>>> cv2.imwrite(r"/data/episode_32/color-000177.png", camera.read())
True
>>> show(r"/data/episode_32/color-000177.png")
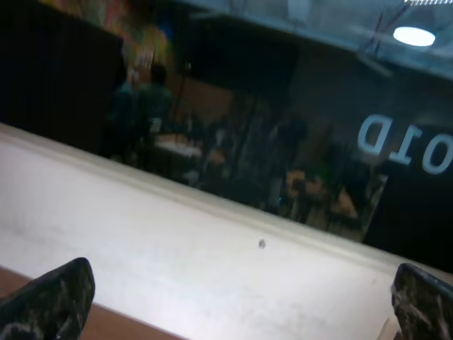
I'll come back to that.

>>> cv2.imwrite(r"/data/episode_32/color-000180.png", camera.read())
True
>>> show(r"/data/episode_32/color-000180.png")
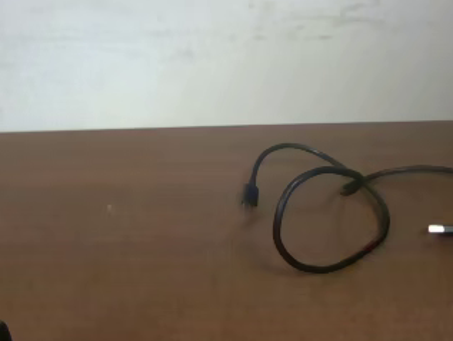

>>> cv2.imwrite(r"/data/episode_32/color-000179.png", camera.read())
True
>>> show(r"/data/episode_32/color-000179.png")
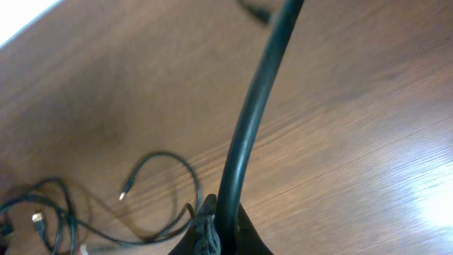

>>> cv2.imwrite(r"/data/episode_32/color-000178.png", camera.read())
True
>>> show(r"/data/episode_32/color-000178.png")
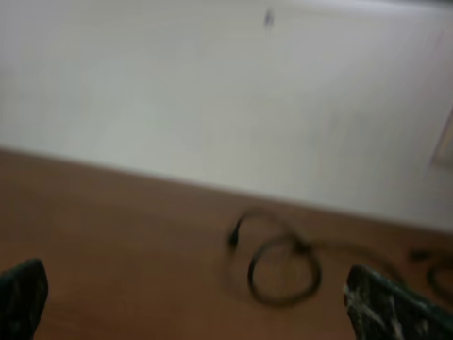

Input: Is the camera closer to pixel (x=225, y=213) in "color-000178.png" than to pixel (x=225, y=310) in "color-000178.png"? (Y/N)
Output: N.
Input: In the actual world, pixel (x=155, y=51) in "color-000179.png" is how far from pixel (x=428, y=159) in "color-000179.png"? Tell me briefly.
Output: approx 425 mm
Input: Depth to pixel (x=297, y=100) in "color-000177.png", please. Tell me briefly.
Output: Close to 740 mm.
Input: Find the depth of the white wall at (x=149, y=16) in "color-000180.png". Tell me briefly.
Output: 571 mm, roughly.
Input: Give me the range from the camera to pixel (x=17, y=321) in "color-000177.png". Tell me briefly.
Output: 67 mm, roughly.
